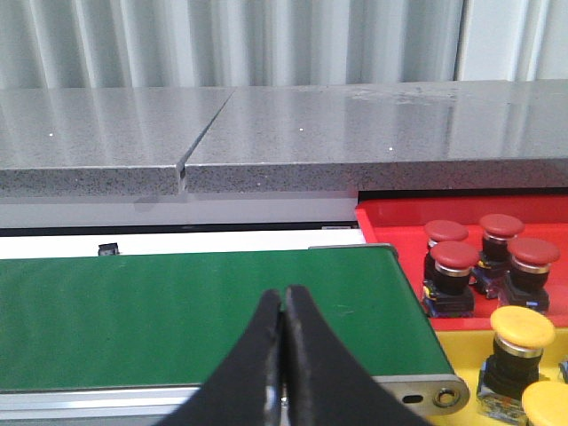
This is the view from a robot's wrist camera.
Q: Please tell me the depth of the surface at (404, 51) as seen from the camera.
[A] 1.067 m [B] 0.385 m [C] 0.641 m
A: [A]
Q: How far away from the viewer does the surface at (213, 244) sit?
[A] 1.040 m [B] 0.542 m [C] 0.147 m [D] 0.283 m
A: [B]
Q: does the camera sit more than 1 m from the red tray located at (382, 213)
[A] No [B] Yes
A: [A]
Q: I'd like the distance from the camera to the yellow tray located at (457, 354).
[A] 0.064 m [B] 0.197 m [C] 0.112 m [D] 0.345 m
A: [D]
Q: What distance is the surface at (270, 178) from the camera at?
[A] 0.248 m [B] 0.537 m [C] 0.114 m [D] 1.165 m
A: [B]
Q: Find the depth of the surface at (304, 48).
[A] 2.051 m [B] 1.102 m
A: [B]
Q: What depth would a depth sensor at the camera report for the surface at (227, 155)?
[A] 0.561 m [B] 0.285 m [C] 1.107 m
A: [A]
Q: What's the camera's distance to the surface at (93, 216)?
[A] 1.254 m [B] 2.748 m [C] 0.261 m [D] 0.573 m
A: [D]
